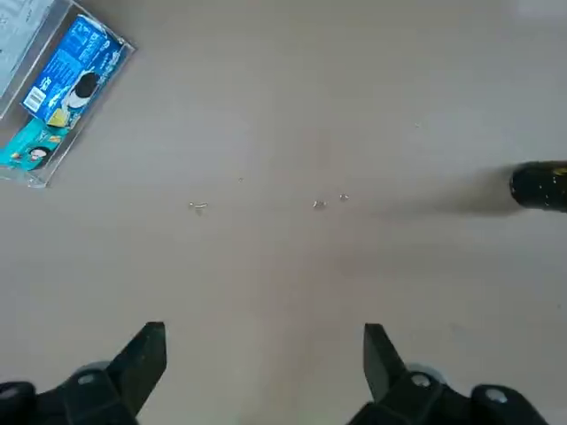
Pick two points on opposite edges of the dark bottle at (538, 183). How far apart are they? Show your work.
Actual span ≈ 8.0 cm
Opposite edges: (538, 162), (538, 208)
Apparent span = 208 - 162 = 46 px
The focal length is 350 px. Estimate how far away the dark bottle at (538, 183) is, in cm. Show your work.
Depth = focal length * actual span / apparent span = 350 * 8.0 / 46 = 60.9 cm
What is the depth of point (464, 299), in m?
0.671
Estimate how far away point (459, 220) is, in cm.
65.0
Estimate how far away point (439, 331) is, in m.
0.681
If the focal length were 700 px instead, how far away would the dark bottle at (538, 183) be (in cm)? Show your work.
Depth = focal length * actual span / apparent span = 700 * 8.0 / 46 = 121.7 cm
